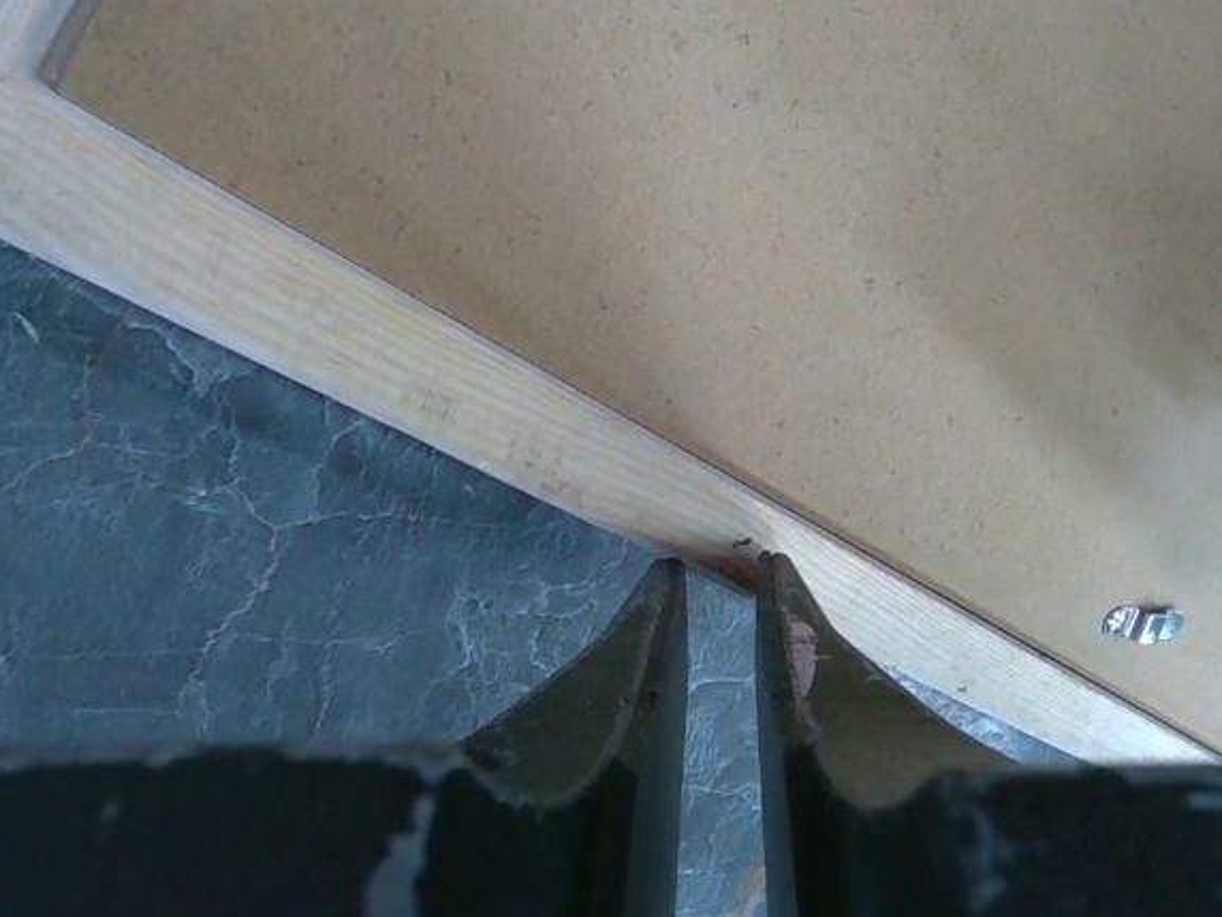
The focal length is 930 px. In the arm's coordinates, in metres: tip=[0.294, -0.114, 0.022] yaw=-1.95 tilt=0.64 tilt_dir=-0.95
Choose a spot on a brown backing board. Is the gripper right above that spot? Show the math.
Brown backing board: at (964, 223)
Where the gripper would land: (708, 564)
Gap right in the picture: about 0.048 m
Gap up in the picture: about 0.052 m
Picture right, in the arm's axes = (cos(yaw), sin(yaw)) = (cos(-1.95), sin(-1.95)) = (-0.370, -0.929)
Picture up, in the arm's axes = (-sin(yaw), cos(yaw)) = (0.929, -0.370)
Move = gap right * picture right + gap up * picture up = 0.048 * (-0.370, -0.929) + 0.052 * (0.929, -0.370) = (0.031, -0.064) m
Goal = tip + move = (0.294, -0.114) + (0.031, -0.064) = (0.325, -0.178) m
Distance to move = sqrt(0.031^2 + (-0.064)^2) = 0.071 m
Lined up (within 0.02 m)? 0.071 >= 0.02, so no
